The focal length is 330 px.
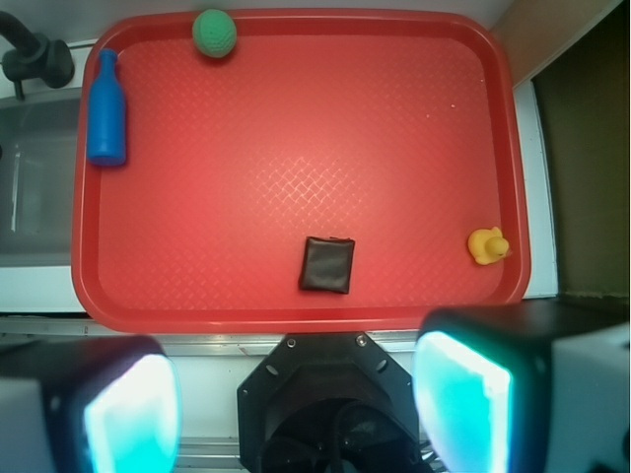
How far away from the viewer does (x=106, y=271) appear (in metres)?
0.302

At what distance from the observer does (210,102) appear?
317 mm

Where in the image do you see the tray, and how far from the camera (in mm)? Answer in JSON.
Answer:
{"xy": [296, 317], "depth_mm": 291}

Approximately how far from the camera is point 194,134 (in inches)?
12.39

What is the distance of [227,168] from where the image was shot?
312mm

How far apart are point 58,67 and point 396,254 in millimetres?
387

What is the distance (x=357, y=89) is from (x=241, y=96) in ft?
0.381

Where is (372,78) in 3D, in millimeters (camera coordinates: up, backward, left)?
(164, -322, -73)

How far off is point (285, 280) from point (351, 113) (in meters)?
0.175

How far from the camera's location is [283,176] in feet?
1.025

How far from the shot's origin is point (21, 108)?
0.324 meters

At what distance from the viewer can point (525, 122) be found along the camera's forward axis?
0.327 meters

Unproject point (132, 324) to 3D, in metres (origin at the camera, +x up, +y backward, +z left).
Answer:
(-0.075, -0.287, 0.150)

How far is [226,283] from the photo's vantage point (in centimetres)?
30.3

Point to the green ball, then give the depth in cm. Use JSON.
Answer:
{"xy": [214, 33], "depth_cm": 29.7}

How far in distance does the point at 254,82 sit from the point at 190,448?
36.2 centimetres
